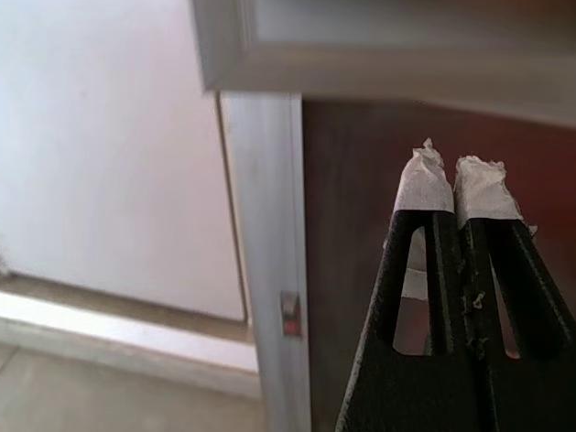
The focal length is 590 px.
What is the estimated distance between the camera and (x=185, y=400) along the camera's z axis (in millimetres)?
1297

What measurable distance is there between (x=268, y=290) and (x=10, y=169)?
58.8cm

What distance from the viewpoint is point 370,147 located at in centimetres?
53.3

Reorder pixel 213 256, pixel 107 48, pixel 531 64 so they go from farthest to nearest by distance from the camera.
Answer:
pixel 213 256 > pixel 107 48 > pixel 531 64

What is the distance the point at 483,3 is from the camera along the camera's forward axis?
307 millimetres

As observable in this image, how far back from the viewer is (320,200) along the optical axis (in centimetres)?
59.9

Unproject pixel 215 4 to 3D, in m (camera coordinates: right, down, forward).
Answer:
(-0.037, -0.113, 0.325)

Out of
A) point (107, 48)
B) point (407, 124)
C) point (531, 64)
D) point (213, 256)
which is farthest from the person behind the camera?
point (213, 256)

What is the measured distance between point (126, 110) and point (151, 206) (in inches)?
7.34

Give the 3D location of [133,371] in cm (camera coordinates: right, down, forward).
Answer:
(-31.8, 32.8, 134.9)

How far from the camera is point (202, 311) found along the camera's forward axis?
1.199 meters

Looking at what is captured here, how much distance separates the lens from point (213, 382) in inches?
50.46

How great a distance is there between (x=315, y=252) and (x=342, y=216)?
0.068m

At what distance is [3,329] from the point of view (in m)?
1.396

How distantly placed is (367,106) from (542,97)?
186 mm

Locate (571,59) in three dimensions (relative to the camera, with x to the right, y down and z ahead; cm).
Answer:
(16.6, -9.2, 32.2)

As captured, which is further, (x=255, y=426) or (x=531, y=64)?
(x=255, y=426)

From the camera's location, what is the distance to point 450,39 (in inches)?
12.73

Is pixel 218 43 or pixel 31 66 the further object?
pixel 31 66

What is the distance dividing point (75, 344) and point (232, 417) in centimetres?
36.9

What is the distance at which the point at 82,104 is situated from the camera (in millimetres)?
927

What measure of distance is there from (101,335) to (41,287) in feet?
0.487
